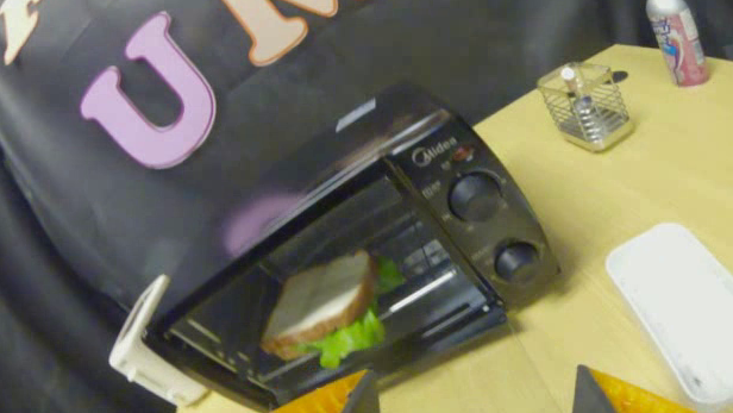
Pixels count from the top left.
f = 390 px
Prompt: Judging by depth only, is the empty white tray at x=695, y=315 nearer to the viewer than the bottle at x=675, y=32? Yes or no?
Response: Yes.

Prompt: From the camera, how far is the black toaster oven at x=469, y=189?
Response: 0.230 m.

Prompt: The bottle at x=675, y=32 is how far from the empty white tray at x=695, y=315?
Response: 0.431 m.

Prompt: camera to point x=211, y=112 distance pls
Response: 0.705 m.

